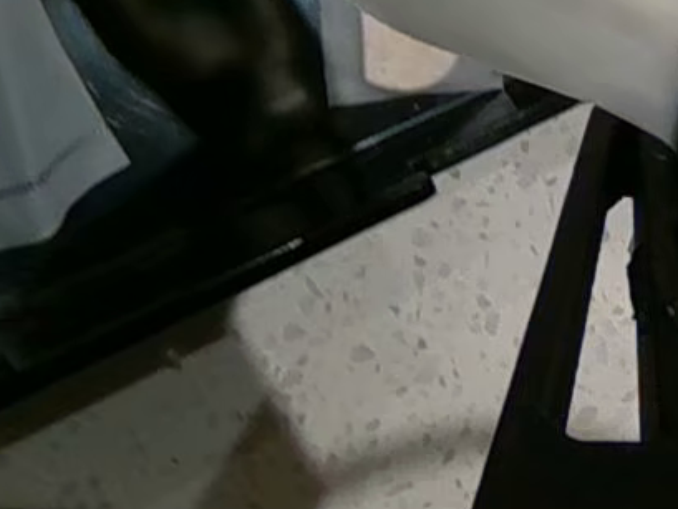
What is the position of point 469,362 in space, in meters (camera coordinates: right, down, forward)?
(0.031, 0.025, 0.254)

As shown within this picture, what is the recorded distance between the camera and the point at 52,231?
0.213 metres

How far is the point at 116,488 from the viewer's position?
0.236 m

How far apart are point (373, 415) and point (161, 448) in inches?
1.76

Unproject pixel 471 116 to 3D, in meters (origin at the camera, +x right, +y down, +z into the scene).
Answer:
(0.028, -0.029, 0.230)

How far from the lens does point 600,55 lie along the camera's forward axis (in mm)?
132

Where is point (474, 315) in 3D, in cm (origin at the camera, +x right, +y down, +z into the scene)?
(3.2, 1.4, 25.4)

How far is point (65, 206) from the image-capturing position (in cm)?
21.2

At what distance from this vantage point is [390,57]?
8.90 inches

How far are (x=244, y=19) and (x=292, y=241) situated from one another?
0.174 feet

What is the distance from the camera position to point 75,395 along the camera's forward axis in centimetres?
23.2

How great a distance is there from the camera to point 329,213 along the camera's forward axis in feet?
0.651

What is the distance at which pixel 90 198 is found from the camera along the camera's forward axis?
0.700 feet

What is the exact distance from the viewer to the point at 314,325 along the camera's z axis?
0.243m
